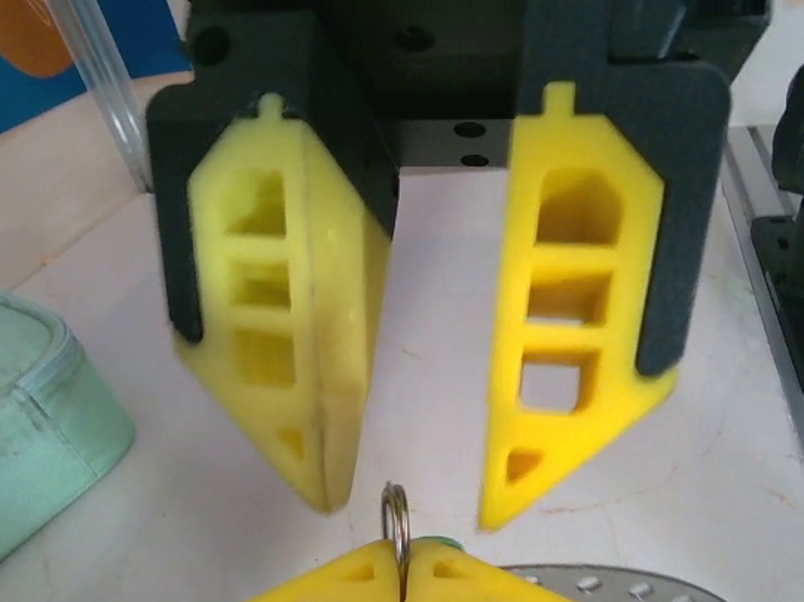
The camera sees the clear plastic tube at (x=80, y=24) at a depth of 28.2 in.
